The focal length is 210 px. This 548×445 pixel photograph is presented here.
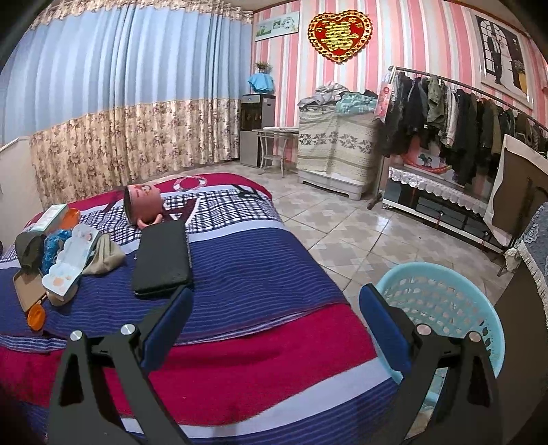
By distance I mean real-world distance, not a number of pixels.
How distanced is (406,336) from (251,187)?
1.624ft

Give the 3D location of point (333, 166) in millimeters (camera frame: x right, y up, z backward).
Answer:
(564, 560, -1924)

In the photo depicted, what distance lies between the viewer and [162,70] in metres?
1.70

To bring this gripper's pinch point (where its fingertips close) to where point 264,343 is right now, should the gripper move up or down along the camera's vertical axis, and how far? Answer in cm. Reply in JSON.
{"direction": "down", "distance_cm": 7.3}

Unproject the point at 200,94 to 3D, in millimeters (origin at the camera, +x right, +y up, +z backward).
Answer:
(-955, 1676, -2217)

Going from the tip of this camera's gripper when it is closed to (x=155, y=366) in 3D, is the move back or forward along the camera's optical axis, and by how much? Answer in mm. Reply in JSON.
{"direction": "back", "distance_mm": 72}

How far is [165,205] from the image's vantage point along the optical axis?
410mm

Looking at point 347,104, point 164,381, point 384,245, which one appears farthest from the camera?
point 347,104

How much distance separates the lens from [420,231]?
145.5 cm

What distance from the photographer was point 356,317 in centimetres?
22.1

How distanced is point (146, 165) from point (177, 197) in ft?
7.40

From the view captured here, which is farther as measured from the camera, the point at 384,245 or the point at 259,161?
the point at 259,161

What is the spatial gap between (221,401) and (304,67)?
115.49 inches

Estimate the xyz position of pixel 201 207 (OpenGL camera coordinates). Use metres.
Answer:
(-0.152, 0.036, -0.418)

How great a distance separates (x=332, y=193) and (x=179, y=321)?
2.09 meters

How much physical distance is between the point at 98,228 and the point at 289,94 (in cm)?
276.4

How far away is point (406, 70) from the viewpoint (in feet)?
4.08

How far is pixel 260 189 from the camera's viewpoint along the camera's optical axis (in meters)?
0.57

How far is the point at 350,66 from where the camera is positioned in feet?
5.78

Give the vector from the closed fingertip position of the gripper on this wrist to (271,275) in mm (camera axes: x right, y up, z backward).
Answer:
(-6, -27, -132)

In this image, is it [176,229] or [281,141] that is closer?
[176,229]

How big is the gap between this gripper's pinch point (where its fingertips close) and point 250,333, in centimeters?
8.8

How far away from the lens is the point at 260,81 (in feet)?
7.70

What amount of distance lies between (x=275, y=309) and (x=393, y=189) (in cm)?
190.2

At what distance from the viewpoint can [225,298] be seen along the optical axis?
22.3cm

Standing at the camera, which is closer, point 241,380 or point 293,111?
point 241,380

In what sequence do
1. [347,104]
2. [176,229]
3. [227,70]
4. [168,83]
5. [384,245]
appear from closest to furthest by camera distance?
[176,229]
[384,245]
[347,104]
[168,83]
[227,70]
